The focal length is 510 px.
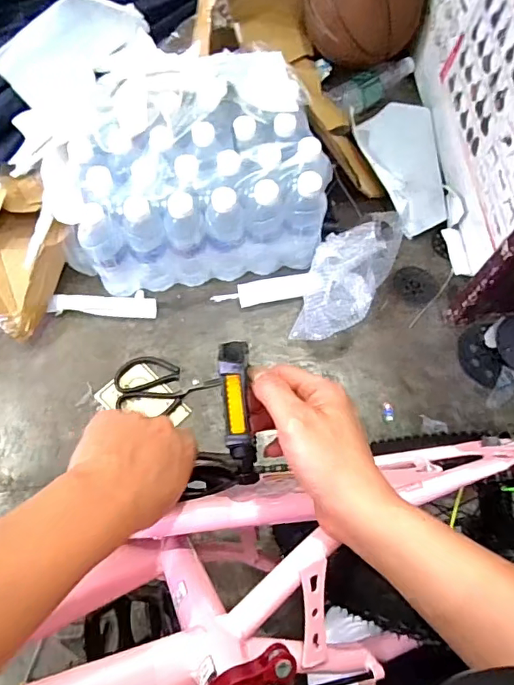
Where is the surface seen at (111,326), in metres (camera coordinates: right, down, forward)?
(-0.248, -0.027, 0.864)

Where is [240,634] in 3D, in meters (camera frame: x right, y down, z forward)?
(-0.010, 0.183, 0.319)

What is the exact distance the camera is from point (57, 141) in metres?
0.770

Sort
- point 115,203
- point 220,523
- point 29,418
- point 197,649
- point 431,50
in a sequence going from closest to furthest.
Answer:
point 197,649
point 220,523
point 115,203
point 29,418
point 431,50

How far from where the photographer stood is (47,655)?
0.687m

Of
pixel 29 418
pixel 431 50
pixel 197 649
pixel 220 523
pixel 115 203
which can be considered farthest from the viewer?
pixel 431 50

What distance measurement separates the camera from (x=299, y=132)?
76.6cm

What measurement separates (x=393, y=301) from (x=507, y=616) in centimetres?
67.0

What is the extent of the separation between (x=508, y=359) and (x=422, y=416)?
180mm

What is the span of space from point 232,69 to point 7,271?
489 millimetres

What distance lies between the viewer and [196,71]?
0.746 metres

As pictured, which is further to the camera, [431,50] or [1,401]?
[431,50]

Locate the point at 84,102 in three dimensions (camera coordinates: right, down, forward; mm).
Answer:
(-259, -362, 765)

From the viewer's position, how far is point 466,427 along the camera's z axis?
826 mm

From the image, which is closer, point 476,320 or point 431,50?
point 476,320

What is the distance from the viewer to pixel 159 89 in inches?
29.51

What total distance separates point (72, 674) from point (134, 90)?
28.61 inches

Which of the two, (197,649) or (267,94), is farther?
(267,94)

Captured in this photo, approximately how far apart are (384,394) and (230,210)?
15.13 inches

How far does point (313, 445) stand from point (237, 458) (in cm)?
10.0

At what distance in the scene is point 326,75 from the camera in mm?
1058

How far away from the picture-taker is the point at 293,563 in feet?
1.163

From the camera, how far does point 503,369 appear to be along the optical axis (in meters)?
0.847
